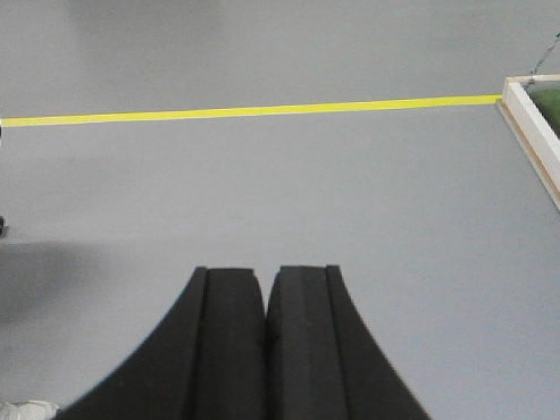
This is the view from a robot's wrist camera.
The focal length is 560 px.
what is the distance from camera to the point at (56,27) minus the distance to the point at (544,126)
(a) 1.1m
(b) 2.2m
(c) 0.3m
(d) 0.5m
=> a
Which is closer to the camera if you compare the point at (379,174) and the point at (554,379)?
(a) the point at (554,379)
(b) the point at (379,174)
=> a
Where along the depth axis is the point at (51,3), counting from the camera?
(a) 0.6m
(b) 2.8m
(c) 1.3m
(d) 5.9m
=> b
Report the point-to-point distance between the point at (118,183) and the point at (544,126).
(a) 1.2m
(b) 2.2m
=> a
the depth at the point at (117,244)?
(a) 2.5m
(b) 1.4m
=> b
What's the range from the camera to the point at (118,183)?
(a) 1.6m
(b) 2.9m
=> a
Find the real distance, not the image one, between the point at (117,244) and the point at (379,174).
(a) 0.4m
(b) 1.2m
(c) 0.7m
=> c
